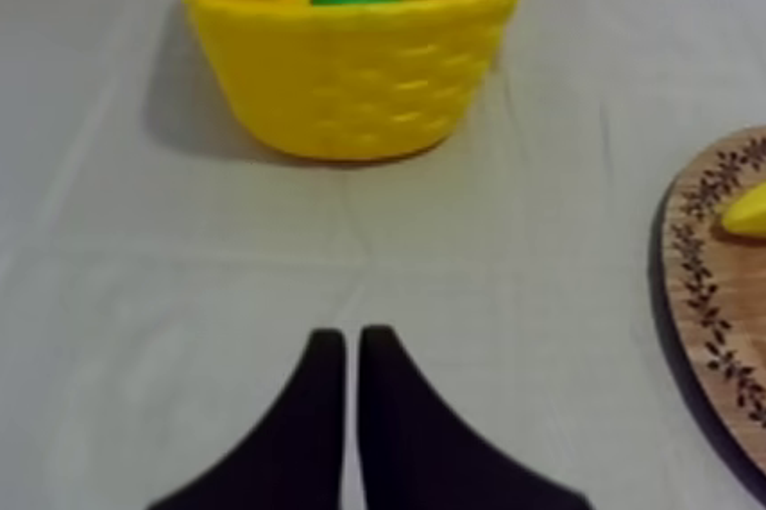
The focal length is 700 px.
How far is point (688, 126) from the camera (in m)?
0.465
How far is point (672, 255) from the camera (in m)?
0.364
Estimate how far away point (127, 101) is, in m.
0.490
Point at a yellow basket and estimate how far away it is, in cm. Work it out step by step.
Position in the image: (348, 79)
Opposite edges: (194, 24), (503, 24)
Size in pixels = 503 - 194 = 309 px
Actual size ≈ 17.3 cm
Depth = focal length · actual size / size in pixels = 700 · 17.3 / 309 = 39.2 cm
